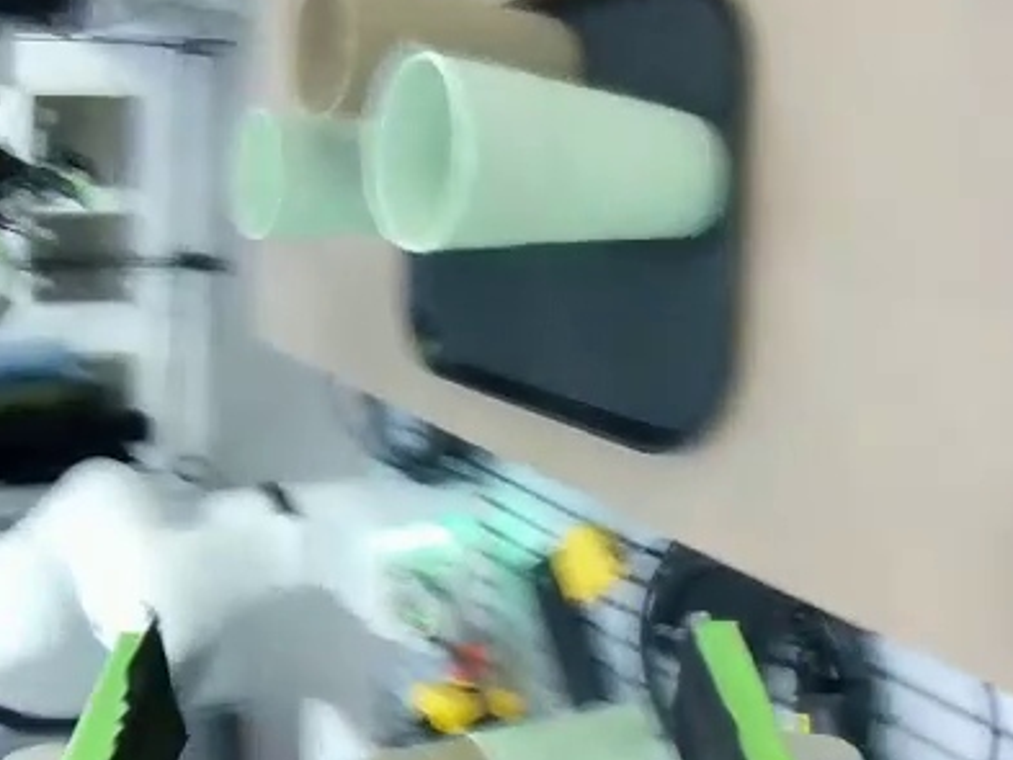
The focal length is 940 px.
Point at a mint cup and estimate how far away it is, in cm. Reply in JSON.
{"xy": [485, 155], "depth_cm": 36.8}
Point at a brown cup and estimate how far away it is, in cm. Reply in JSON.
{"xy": [359, 14], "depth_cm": 45.0}
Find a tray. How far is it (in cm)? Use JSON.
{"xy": [604, 338], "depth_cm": 53.5}
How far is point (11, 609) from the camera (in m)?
0.824
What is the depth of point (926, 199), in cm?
34.7
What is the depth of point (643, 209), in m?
0.429
